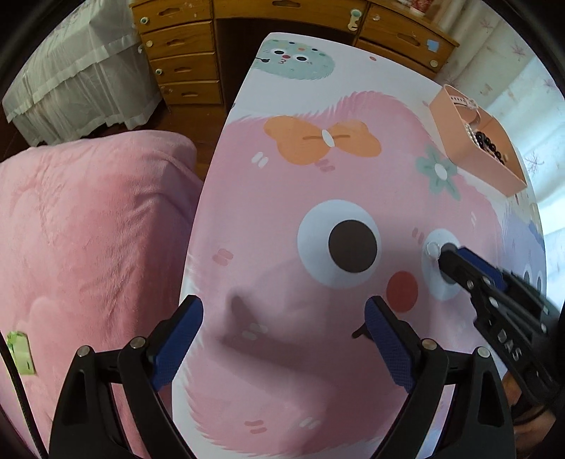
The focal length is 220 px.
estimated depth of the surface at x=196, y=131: 92 centimeters
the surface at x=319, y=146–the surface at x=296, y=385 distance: 20 centimeters
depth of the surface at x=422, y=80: 24 centimeters
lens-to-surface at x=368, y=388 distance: 14 centimeters
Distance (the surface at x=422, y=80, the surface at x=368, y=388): 45 centimeters
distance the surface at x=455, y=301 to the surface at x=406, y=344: 15 centimeters
